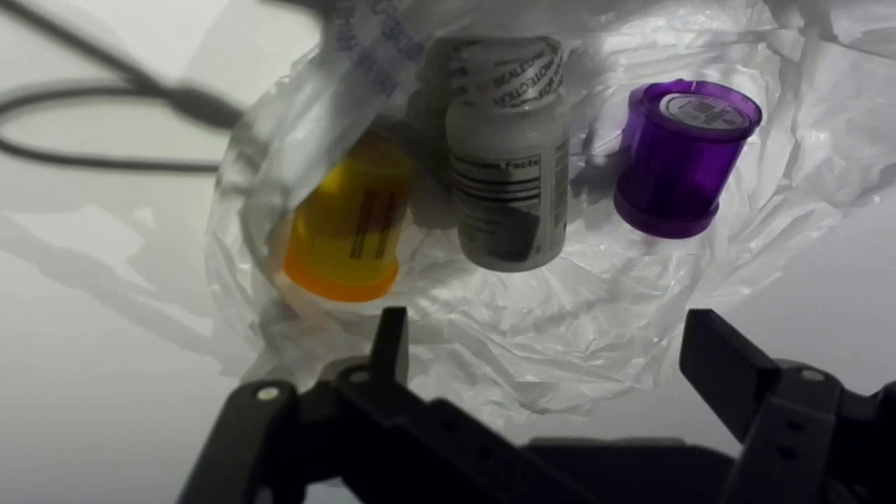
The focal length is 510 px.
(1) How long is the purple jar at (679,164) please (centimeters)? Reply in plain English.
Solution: Measured end to end, the purple jar at (679,164) is approximately 6.5 centimetres.
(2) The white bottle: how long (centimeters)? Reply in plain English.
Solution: Based on the photo, the length of the white bottle is estimated at 9.0 centimetres.
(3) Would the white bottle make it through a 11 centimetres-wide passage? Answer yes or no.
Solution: yes
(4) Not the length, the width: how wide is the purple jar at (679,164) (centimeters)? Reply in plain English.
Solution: The real width of the purple jar at (679,164) is roughly 4.5 centimetres.
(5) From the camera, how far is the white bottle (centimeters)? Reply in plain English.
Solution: The depth of the white bottle is 18.3 centimetres.
